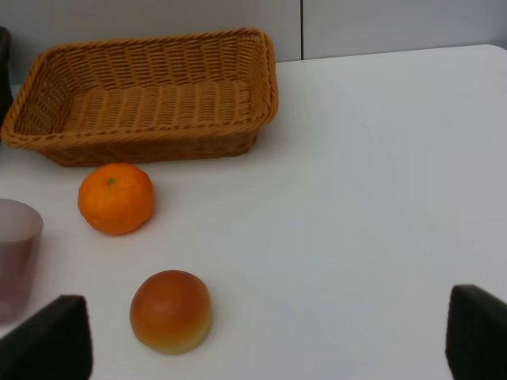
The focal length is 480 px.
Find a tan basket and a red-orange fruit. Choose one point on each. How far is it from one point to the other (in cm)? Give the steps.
Tan basket: pixel (142, 99), depth ≈ 58.5 cm
Red-orange fruit: pixel (170, 309), depth ≈ 35.6 cm
Difference across the image ≈ 21.5 cm
Depth difference = 58.5 - 35.6 = 22.9 cm
Distance = √(difference across the image² + depth difference²) = √(21.5² + 22.9²) = 31.4 cm
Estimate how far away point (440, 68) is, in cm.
59.7
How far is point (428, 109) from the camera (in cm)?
54.7
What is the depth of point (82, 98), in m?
0.599
